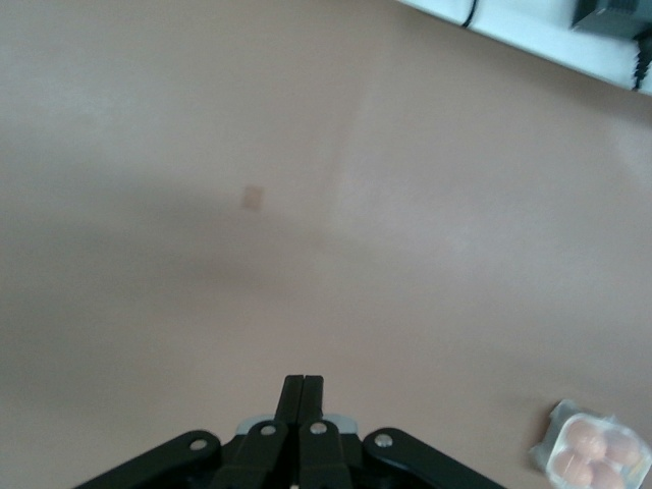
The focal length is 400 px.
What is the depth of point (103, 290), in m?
0.509
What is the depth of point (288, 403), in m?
0.136
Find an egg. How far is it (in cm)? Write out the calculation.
Pixel: (585, 438)
Opposite edges: (579, 454), (594, 425)
Apparent span = √((594 − 579)² + (454 − 425)²) = 33 px
Actual span ≈ 4.2 cm
Depth = focal length × actual span ÷ apparent span = 400 × 4.2 ÷ 33 = 50.9 cm
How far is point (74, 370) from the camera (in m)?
0.520
